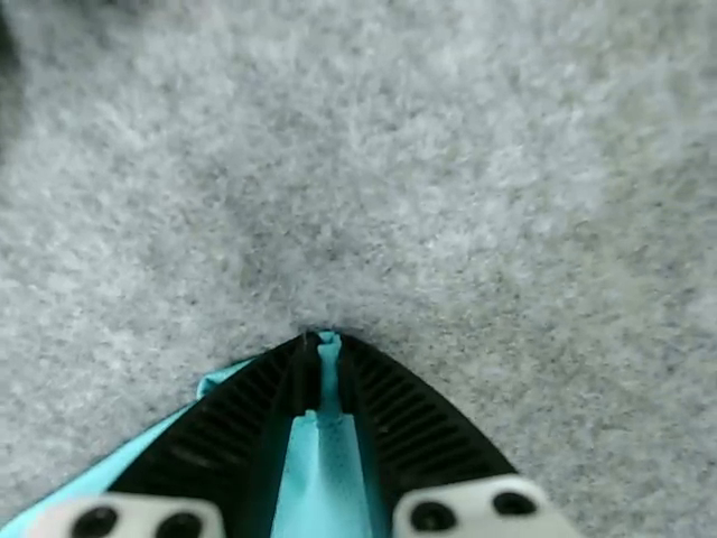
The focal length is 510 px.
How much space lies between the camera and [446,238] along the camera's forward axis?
0.116 m

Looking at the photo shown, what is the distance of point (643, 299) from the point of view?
4.79 inches

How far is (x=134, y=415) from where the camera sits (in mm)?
152

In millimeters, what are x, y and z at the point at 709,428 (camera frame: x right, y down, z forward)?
(101, 46, 141)

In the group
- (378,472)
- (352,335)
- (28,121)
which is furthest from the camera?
(352,335)

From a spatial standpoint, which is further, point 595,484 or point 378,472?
point 595,484

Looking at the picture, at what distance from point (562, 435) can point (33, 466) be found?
6.56 inches

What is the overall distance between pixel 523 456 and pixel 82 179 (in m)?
0.139

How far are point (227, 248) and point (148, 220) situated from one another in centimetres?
1.9

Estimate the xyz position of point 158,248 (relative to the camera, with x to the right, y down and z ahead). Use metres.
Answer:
(-0.044, -0.003, 0.121)

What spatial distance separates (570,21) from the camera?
0.307 ft

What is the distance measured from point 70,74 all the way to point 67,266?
0.155ft

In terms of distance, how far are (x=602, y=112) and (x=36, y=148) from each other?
4.62 inches

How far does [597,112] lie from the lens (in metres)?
0.101

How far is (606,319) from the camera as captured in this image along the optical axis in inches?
4.92

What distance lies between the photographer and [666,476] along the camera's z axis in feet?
0.500

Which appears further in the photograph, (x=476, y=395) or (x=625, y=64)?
(x=476, y=395)

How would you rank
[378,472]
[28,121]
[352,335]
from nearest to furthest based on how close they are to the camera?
1. [378,472]
2. [28,121]
3. [352,335]

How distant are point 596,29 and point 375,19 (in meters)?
0.041

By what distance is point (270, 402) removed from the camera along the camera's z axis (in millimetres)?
104

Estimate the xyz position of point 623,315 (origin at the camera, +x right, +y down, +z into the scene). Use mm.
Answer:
(67, 13, 124)

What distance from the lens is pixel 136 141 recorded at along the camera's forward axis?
0.352 feet
